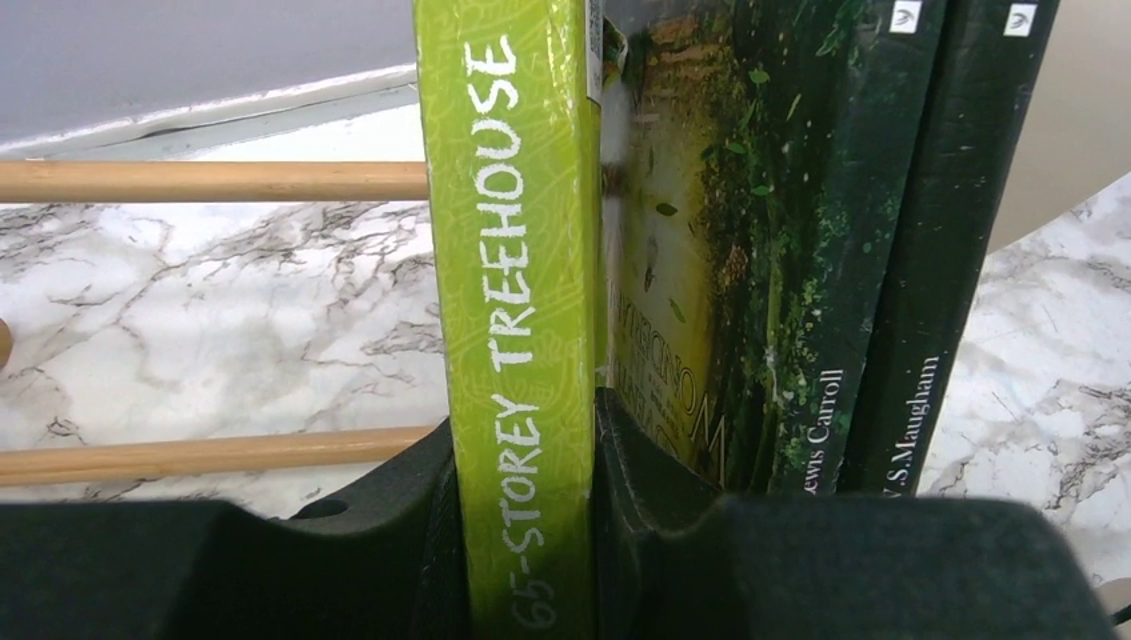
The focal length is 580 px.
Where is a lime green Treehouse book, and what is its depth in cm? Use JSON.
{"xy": [508, 52], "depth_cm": 7.6}
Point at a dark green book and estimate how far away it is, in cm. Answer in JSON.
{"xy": [995, 32], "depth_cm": 7.9}
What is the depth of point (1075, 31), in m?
0.209
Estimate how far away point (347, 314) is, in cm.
32.7
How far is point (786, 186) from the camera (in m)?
0.097
